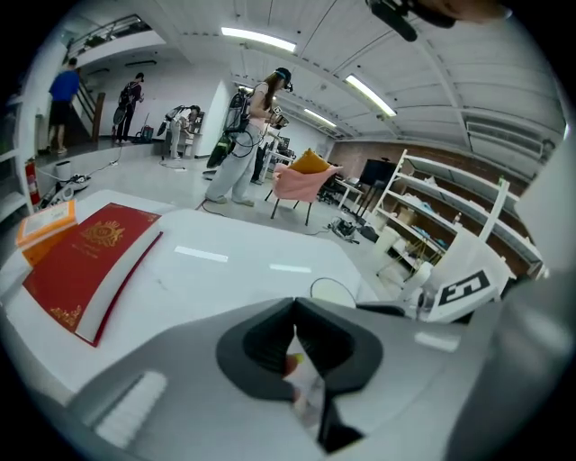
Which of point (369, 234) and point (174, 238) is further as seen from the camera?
point (369, 234)

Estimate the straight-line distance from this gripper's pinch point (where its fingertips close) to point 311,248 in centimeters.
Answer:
35.9

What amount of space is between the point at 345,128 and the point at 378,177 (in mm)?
2784

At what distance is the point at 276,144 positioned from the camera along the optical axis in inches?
108.28

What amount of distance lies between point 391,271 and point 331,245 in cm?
163.7

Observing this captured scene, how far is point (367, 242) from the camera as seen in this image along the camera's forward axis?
219.9cm

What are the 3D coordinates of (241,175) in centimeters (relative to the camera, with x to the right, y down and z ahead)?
(-55.0, -57.8, 136.0)

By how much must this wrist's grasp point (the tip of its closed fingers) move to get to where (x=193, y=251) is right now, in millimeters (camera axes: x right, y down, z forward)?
(-227, -3, 147)

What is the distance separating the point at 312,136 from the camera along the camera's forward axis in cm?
485.6

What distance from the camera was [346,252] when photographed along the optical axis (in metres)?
1.541

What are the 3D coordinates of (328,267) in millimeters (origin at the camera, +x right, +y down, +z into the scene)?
(112, 122, 404)

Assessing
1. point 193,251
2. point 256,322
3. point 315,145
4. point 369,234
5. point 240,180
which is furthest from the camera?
point 315,145

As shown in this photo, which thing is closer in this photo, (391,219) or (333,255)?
(333,255)

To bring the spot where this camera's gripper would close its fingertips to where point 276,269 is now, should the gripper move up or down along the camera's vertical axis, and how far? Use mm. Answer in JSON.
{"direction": "down", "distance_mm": 46}

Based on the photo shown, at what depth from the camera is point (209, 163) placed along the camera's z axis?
3.899ft

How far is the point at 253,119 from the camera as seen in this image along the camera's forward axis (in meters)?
1.067

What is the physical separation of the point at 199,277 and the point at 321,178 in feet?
5.041

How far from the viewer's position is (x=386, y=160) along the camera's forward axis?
283.2 centimetres

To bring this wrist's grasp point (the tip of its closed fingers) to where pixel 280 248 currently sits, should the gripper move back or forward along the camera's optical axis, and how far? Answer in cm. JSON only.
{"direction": "forward", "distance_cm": 28.5}

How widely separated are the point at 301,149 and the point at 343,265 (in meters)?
5.713

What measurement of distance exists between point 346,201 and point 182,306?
466.1 cm

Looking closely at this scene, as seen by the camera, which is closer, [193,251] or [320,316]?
[320,316]

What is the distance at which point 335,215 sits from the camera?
2919 millimetres

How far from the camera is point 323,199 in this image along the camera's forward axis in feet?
13.206

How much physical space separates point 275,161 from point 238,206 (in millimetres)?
2932

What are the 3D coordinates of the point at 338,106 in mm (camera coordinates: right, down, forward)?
(1377, -3646, 3123)

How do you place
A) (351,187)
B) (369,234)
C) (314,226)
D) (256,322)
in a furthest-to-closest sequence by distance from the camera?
(351,187)
(369,234)
(314,226)
(256,322)
